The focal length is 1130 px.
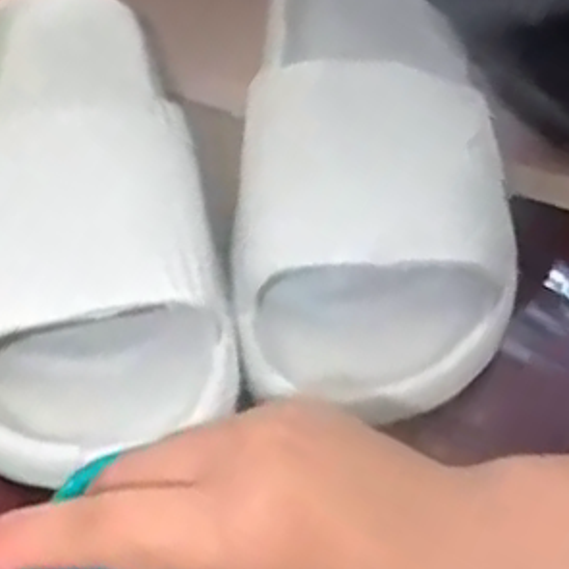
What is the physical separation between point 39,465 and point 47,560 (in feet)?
0.363

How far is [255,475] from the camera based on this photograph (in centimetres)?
27.4

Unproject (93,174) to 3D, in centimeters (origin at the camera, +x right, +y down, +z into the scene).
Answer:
(-6.8, -3.9, 40.7)

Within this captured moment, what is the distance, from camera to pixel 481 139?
1.421 ft

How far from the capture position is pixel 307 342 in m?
0.424

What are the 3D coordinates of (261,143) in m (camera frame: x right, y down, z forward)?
(-0.009, -0.054, 0.433)

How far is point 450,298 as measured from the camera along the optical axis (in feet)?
1.371

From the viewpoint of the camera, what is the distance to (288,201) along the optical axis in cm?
42.2

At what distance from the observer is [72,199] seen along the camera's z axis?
0.401m

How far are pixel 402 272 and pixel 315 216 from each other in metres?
0.038

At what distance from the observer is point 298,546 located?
264 mm

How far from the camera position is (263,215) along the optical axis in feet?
1.401

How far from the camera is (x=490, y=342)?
1.354ft

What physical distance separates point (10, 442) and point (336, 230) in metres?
0.138

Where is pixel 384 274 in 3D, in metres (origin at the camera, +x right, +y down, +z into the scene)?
(0.036, -0.003, 0.410)
